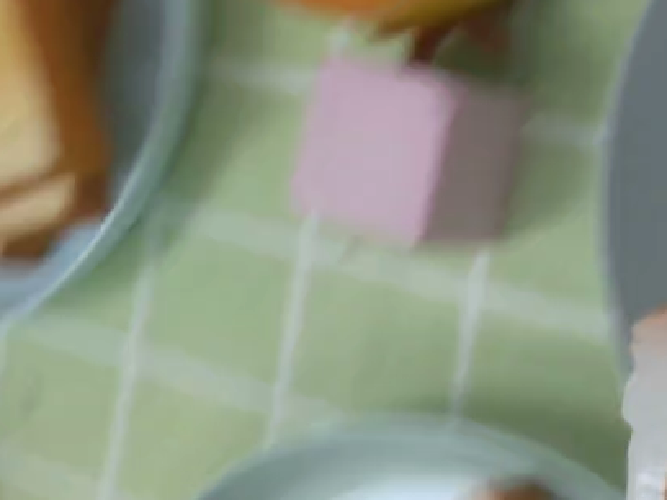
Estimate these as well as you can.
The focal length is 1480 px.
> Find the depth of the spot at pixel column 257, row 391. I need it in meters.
Somewhere near 0.37 meters.
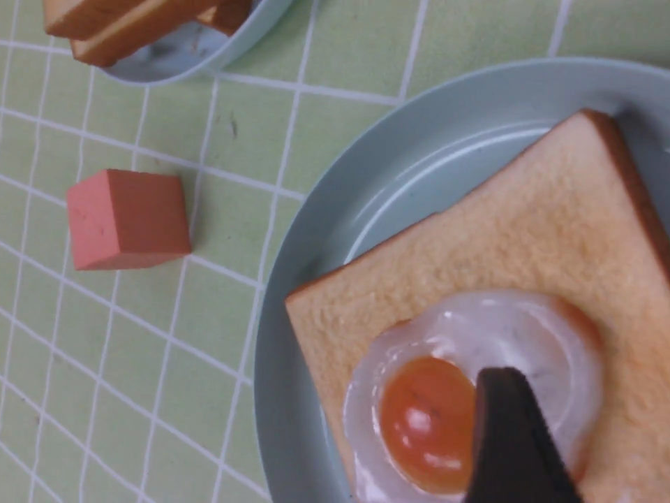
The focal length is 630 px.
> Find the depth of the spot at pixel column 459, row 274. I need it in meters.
Somewhere near 0.18 meters.
